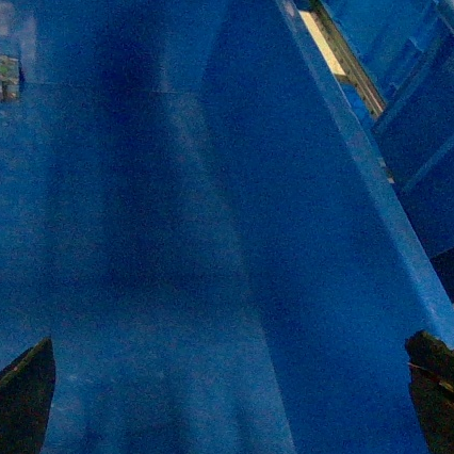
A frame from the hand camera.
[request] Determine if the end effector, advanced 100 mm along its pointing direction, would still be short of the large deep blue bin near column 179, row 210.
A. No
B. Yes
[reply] B. Yes
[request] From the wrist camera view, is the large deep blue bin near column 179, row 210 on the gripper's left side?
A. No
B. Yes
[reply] B. Yes
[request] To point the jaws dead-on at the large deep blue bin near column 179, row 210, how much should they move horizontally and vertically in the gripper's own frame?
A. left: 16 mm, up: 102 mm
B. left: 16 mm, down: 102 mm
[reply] B. left: 16 mm, down: 102 mm
